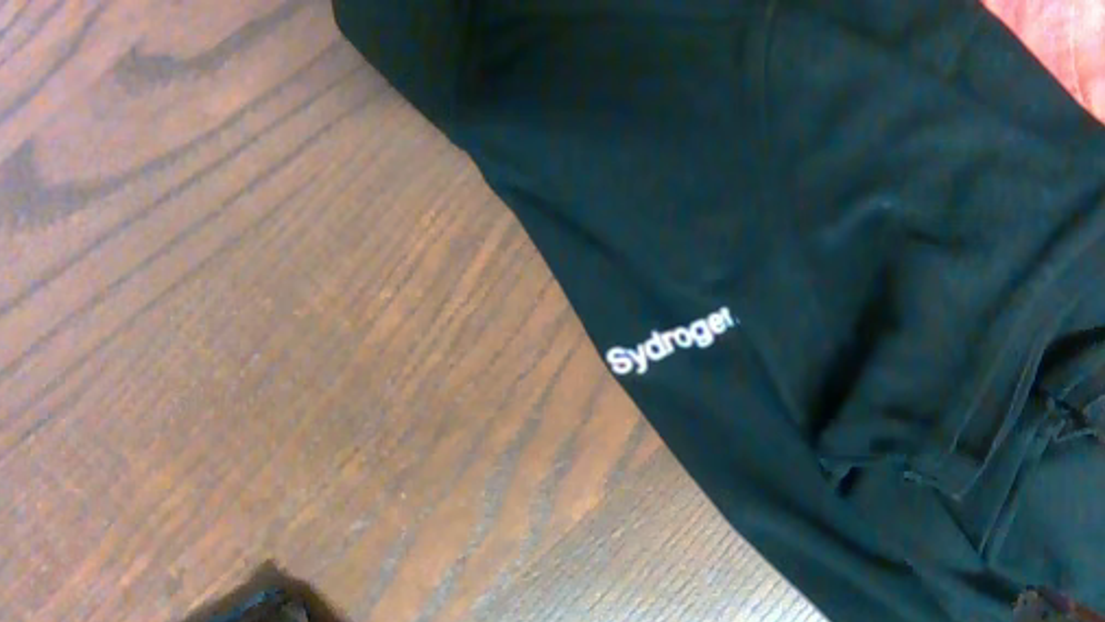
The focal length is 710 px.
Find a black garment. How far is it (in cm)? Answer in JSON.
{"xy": [900, 286], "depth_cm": 29.4}
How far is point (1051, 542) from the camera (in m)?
0.291
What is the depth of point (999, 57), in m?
0.287
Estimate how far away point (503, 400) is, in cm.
31.1
